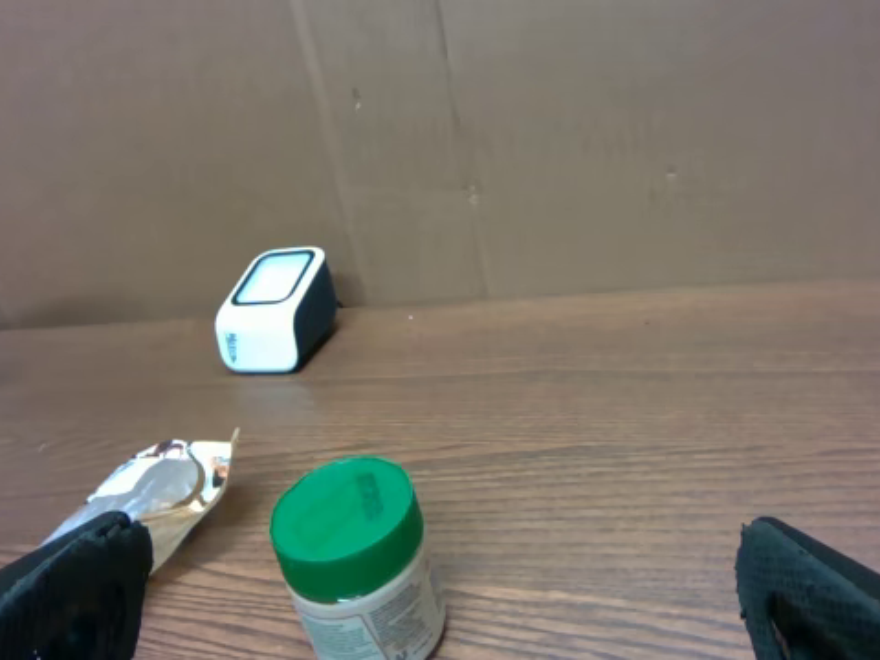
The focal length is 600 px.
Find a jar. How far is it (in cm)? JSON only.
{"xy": [347, 519], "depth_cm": 25.7}
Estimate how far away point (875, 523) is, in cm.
30.6
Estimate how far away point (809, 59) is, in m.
0.489
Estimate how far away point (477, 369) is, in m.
0.525
